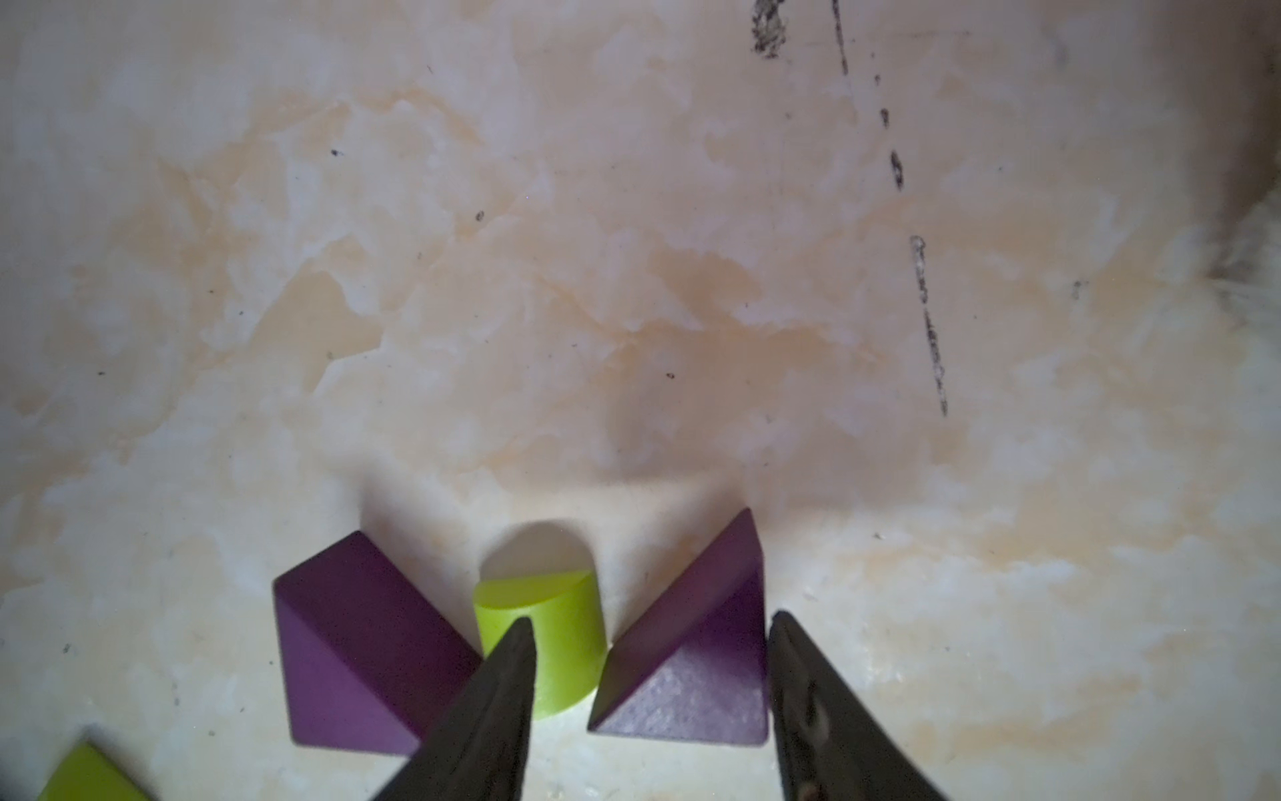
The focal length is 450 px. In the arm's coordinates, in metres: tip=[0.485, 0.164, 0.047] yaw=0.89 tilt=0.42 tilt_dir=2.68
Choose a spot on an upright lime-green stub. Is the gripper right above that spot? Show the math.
Upright lime-green stub: pixel (548, 625)
Spot straight below the gripper: (653, 596)
Gap right in the picture ~ -0.027 m
Gap up in the picture ~ -0.005 m
Picture right, in the arm's axes = (cos(yaw), sin(yaw)) = (cos(0.89), sin(0.89)) = (0.629, 0.777)
Picture up, in the arm's axes = (-sin(yaw), cos(yaw)) = (-0.777, 0.629)
Move = gap right * picture right + gap up * picture up = -0.027 * (0.629, 0.777) + (-0.005) * (-0.777, 0.629) = (-0.013, -0.024) m
New position = tip + move = (0.485, 0.164) + (-0.013, -0.024) = (0.472, 0.140) m
Length of the move = sqrt((-0.013)**2 + (-0.024)**2) = 0.027 m
Lined up (within 0.02 m)? 0.027 >= 0.02, so no
